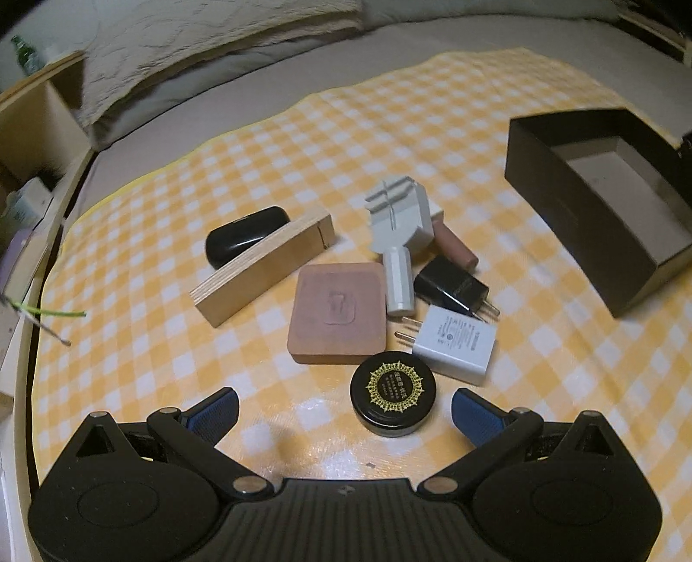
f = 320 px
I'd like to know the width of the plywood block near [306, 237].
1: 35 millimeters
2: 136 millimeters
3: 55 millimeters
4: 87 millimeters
1
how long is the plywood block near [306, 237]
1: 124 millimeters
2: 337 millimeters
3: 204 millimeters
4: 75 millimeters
1
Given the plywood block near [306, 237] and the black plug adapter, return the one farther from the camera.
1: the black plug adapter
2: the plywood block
2
